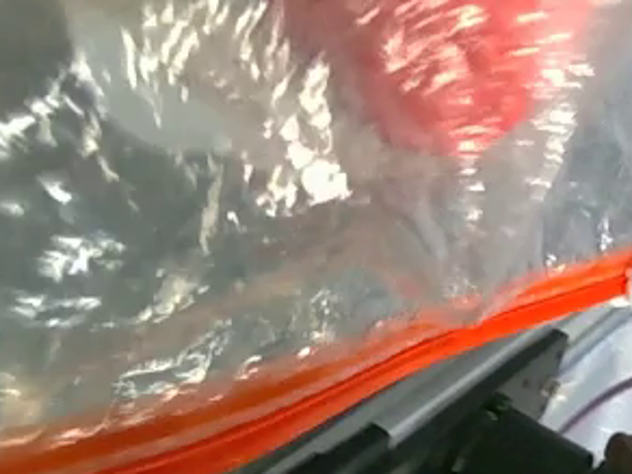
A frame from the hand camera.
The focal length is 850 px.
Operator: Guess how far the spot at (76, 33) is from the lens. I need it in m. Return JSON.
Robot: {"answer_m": 0.187}
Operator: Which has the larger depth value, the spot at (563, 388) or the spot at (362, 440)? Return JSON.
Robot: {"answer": "spot at (563, 388)"}
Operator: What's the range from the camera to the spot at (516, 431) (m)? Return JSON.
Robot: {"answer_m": 0.413}
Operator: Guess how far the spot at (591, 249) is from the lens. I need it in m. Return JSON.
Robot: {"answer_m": 0.183}
